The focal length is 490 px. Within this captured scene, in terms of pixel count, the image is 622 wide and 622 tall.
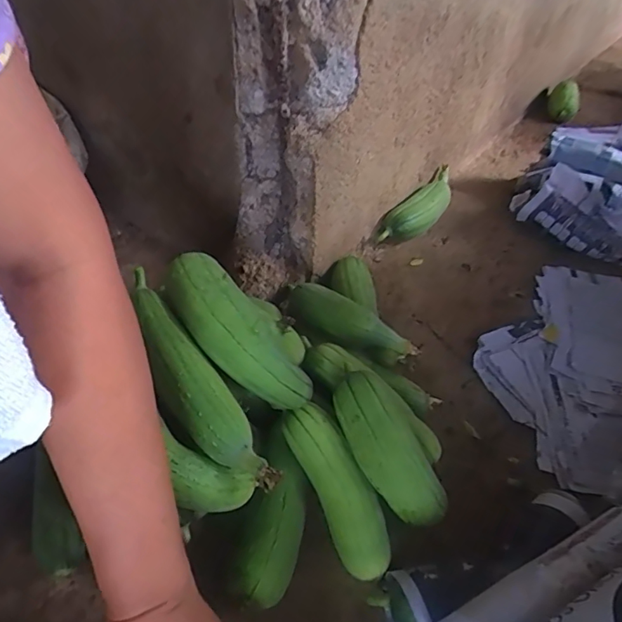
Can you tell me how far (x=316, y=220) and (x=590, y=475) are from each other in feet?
1.318

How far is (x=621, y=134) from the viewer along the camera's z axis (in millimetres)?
1157

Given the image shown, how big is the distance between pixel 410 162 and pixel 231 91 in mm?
341

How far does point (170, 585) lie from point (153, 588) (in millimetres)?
11

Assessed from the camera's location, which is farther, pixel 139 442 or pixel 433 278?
pixel 433 278

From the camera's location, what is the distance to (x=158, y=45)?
1.936 ft

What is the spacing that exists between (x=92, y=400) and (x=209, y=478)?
0.132m

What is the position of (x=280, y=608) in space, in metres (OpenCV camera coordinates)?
(-0.025, 0.244, 0.402)

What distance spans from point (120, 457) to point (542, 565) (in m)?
0.322

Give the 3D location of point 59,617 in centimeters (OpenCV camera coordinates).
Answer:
(-20.9, 25.4, 40.7)

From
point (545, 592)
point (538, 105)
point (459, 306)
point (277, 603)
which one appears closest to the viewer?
point (545, 592)

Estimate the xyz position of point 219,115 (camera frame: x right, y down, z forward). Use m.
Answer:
(-0.110, -0.235, 0.589)

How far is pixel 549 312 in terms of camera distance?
699 mm

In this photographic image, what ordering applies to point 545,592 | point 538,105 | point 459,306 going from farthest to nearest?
1. point 538,105
2. point 459,306
3. point 545,592

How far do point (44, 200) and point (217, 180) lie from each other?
423 millimetres

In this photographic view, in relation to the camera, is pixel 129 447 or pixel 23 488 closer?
pixel 129 447

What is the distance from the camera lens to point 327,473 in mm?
434

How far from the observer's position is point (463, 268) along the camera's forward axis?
766 millimetres

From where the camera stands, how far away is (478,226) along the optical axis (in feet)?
2.793

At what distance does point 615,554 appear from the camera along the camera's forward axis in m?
0.373

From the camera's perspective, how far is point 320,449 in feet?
1.432

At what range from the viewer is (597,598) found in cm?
32.5

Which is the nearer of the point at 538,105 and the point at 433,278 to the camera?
the point at 433,278
